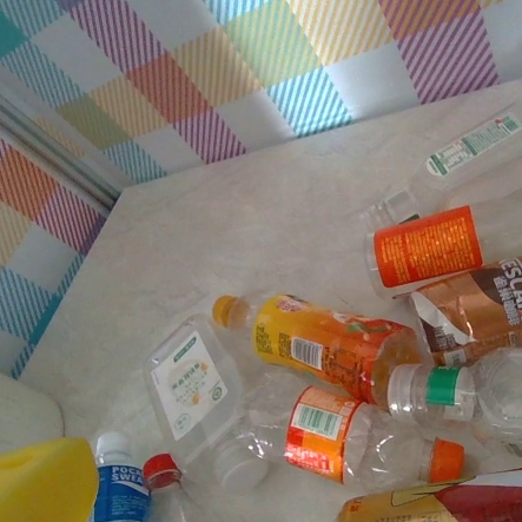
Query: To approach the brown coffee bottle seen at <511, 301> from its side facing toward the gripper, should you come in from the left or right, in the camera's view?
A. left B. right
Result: A
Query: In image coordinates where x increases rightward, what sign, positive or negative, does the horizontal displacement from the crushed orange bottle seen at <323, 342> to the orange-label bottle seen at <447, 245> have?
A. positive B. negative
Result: A
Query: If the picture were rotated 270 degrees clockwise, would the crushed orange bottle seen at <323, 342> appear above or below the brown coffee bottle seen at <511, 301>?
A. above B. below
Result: B
